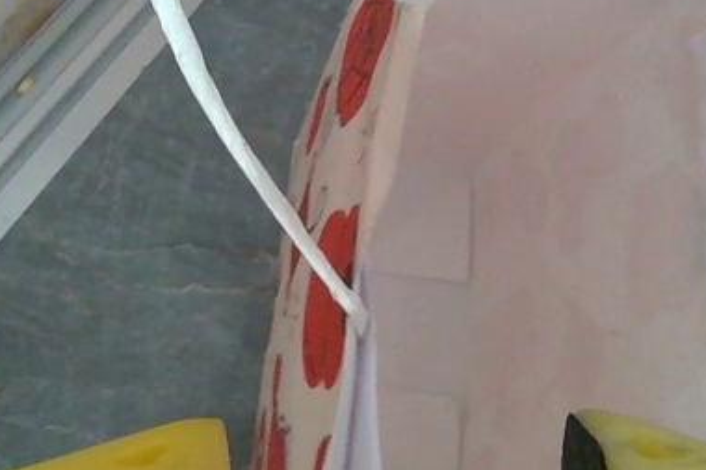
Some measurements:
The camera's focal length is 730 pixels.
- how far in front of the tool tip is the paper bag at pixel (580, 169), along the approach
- About 0.220 m along the axis.
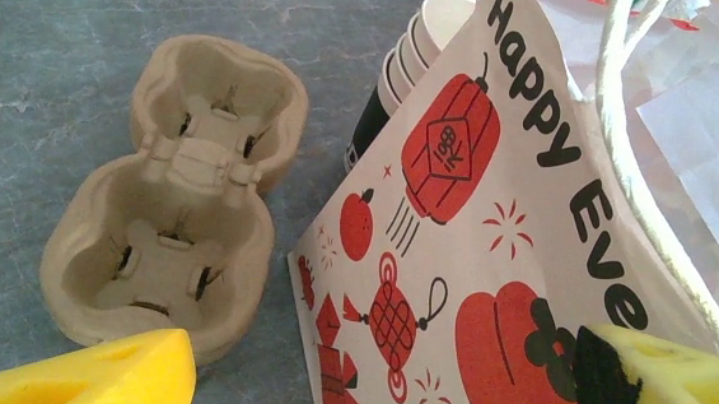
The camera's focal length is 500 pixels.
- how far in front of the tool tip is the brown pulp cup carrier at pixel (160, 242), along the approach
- About 0.177 m along the axis.
